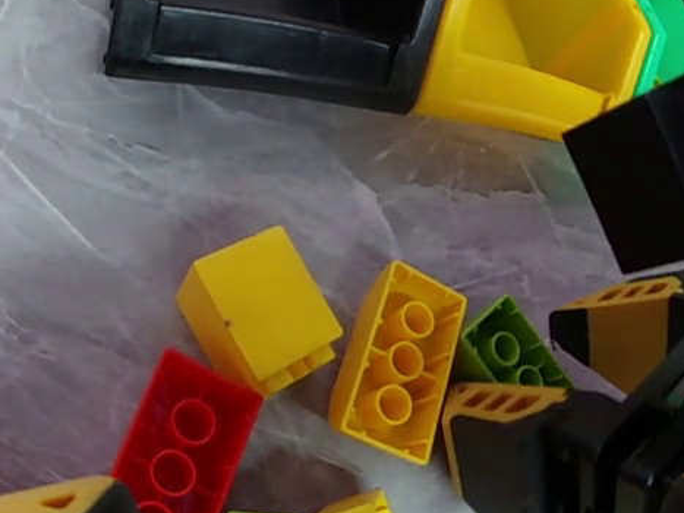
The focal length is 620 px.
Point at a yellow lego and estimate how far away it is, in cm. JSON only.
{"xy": [261, 320], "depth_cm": 17.0}
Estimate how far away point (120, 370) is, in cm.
17.0
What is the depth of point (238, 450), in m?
0.16
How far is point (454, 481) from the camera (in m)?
0.20
